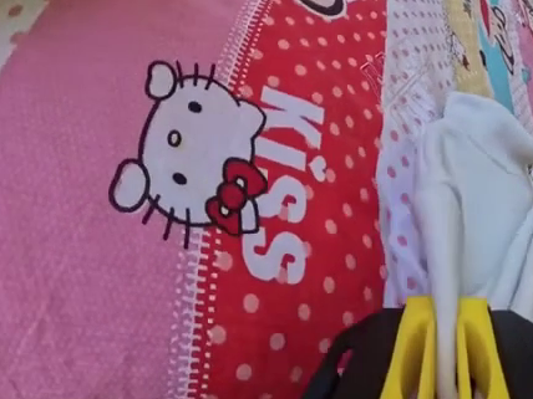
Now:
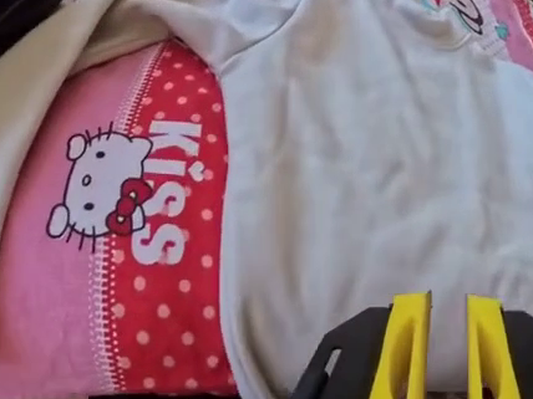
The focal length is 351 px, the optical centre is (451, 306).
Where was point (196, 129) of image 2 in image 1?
[317, 114]
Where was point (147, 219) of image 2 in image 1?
[262, 220]
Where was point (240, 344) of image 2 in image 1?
hidden
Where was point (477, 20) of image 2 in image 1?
[510, 58]
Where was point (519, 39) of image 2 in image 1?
out of view
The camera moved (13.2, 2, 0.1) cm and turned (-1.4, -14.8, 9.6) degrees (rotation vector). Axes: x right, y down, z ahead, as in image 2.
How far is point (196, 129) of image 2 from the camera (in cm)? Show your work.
In image 1: (317, 114)
Lens distortion: too large to triangulate
Depth ≈ 18.8 cm
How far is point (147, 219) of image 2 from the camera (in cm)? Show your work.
In image 1: (262, 220)
Lens distortion: too large to triangulate
Depth ≈ 16.1 cm
